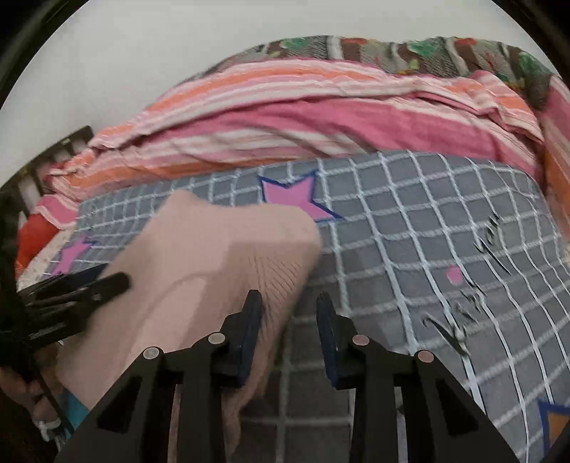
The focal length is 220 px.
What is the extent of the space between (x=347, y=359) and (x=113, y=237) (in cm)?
43.4

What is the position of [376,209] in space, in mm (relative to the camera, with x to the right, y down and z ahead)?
(100, -38, 237)

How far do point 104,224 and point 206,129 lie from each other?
304 millimetres

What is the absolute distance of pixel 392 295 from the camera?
15.5cm

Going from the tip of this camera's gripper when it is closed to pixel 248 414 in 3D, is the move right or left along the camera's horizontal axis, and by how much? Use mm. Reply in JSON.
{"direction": "left", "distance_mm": 26}

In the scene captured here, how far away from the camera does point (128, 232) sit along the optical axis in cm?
32.1

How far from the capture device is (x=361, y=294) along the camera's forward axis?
0.163 m

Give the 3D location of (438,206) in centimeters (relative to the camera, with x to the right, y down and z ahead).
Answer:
(17.3, -4.3, 21.2)

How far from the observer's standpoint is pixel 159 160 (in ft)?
1.179

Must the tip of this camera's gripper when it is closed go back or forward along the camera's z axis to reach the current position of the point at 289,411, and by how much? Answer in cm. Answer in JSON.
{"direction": "back", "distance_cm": 2.8}

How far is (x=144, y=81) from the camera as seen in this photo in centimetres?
50.8

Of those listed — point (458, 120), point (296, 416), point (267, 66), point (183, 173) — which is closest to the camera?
point (296, 416)

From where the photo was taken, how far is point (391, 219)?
0.222 meters

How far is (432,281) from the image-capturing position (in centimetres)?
15.9

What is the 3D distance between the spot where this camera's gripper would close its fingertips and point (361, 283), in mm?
72

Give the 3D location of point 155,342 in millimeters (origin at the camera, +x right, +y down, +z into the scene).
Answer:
(-86, 63, 112)

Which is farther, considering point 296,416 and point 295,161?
point 295,161

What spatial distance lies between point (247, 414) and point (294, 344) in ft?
0.193

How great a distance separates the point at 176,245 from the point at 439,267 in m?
0.248

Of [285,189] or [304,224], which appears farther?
[285,189]

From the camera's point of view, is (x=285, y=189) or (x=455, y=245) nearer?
(x=455, y=245)

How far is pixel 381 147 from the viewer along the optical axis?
0.269 meters

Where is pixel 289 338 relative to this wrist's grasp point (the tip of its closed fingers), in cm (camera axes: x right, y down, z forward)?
(-0.1, 3.0, 1.6)

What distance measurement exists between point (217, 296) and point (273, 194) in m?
0.181

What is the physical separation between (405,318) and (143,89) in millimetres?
964

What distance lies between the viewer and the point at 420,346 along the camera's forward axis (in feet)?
0.380

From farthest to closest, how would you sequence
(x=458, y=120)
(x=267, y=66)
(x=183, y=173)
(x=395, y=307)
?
(x=183, y=173) → (x=267, y=66) → (x=458, y=120) → (x=395, y=307)
